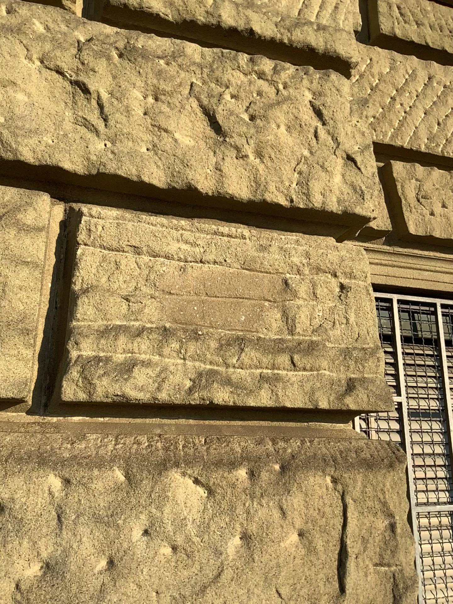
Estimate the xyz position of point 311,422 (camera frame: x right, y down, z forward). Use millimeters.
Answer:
(213, 314, 1246)

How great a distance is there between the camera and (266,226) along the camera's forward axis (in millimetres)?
1344

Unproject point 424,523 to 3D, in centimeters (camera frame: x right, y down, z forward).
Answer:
(69, 79, 175)

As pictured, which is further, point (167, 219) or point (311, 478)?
point (167, 219)

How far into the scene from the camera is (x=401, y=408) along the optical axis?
1.85m

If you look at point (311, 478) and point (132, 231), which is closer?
point (311, 478)

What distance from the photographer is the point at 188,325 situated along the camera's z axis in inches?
44.0

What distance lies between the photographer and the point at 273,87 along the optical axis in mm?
1362

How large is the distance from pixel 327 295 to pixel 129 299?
0.50 meters

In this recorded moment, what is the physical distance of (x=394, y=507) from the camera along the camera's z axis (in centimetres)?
113

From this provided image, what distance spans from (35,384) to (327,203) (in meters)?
0.84

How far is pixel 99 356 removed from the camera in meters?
1.03

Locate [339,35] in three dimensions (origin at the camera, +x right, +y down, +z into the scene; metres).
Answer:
(0.35, -0.80, 1.54)

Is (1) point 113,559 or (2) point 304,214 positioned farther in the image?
(2) point 304,214

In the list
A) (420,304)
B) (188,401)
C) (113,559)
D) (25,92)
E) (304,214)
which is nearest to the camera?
(113,559)

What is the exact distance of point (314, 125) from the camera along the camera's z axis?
4.50ft

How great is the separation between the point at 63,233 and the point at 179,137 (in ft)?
1.21

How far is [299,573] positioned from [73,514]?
470 mm

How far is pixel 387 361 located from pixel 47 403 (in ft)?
4.44

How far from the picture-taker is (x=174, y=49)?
1.33 meters

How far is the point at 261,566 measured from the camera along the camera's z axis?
100 centimetres

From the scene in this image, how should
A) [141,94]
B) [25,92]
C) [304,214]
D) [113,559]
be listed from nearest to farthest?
1. [113,559]
2. [25,92]
3. [141,94]
4. [304,214]

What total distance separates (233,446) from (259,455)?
58 mm
